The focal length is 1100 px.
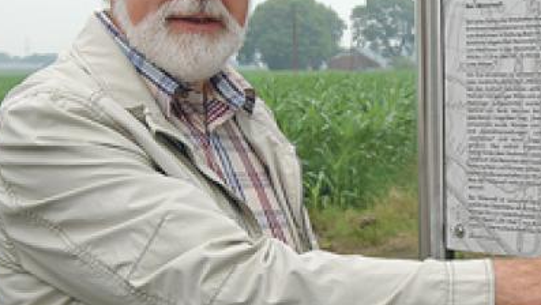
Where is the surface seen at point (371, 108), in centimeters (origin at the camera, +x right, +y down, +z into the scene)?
(131, -58, 1432)

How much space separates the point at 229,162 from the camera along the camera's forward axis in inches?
91.1

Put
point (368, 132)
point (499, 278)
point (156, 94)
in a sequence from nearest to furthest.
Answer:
point (499, 278)
point (156, 94)
point (368, 132)

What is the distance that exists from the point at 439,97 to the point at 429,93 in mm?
32

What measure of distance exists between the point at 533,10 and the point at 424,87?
1.14ft

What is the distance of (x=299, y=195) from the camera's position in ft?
7.89

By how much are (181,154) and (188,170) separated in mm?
44

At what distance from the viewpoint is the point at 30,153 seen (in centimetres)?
190

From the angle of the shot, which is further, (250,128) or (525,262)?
(250,128)

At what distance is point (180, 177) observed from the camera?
198cm

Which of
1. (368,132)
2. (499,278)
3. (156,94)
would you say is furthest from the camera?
(368,132)

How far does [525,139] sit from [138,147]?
834 millimetres

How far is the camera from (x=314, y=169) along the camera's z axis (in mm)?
11632

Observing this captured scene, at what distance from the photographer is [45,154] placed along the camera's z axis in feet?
6.19

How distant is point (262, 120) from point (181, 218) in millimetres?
691

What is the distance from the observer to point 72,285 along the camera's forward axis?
1872mm

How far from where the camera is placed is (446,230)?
2.49 meters

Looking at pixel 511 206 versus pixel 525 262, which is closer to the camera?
pixel 525 262

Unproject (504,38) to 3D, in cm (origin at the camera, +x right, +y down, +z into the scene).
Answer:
(50, -24, 232)

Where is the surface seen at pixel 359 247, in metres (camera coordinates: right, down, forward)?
(0.77, 0.82, 9.57)

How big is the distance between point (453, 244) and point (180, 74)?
743 millimetres

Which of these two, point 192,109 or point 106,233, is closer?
point 106,233

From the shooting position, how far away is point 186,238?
1788mm
